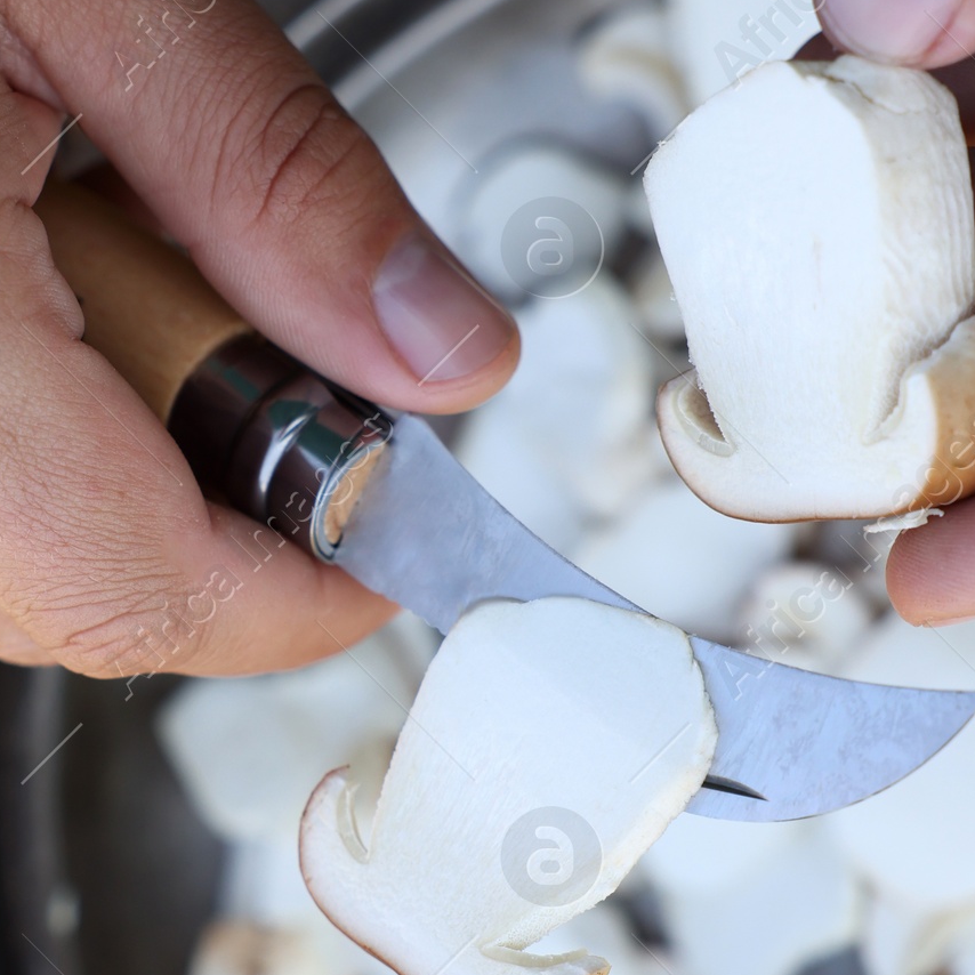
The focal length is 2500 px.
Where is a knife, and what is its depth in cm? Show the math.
Location: (442, 521)
Endpoints: (39, 209), (885, 784)
Apparent size = √((885 − 39)² + (784 − 209)²) = 1023 px
Physical size ≈ 9.5 cm
Depth = focal length × physical size / apparent size = 2500 × 9.5 / 1023 = 23.2 cm
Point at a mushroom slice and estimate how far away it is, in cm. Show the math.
Location: (839, 299)
Endpoints: (779, 64), (888, 513)
Apparent size = √((888 − 779)² + (513 − 64)²) = 462 px
Physical size ≈ 4.2 cm
Depth = focal length × physical size / apparent size = 2500 × 4.2 / 462 = 22.7 cm
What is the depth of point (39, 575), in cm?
22.6
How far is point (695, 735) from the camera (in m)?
0.23
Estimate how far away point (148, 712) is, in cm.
31.9
